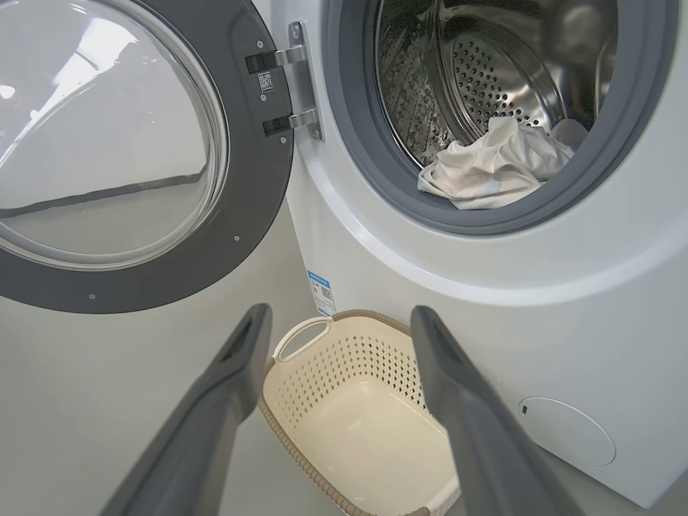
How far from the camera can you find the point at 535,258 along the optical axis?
324 millimetres

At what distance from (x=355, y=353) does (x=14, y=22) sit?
1.762ft

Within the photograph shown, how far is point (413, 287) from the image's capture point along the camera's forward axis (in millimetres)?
442

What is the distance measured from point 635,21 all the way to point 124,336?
90.4 centimetres

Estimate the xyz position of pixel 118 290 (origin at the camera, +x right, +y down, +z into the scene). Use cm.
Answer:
(-28.1, 4.1, 41.7)

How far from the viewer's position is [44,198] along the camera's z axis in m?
0.326

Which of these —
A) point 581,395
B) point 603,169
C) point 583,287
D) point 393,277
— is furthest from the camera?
point 393,277

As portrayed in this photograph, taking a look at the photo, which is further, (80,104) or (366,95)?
(366,95)

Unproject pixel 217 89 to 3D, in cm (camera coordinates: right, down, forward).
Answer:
(-13.8, -18.4, 36.7)

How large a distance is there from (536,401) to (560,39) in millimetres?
500

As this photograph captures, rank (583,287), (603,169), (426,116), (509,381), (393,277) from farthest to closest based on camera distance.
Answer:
(426,116) > (393,277) > (509,381) > (583,287) > (603,169)

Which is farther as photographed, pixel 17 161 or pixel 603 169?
pixel 17 161

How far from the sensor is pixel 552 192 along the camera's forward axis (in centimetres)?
28.3

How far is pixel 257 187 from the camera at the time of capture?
0.441 m

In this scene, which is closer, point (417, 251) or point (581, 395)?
point (581, 395)

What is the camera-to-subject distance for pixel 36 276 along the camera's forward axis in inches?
14.20

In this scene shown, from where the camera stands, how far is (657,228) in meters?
0.242

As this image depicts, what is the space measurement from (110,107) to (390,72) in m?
0.348

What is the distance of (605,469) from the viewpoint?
361 millimetres

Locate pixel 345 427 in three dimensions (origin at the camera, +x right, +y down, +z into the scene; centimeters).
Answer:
(0.2, 25.0, 51.0)

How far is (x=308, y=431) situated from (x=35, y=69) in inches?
20.75

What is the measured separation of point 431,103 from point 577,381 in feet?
1.422

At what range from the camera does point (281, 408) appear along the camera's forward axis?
0.477 metres
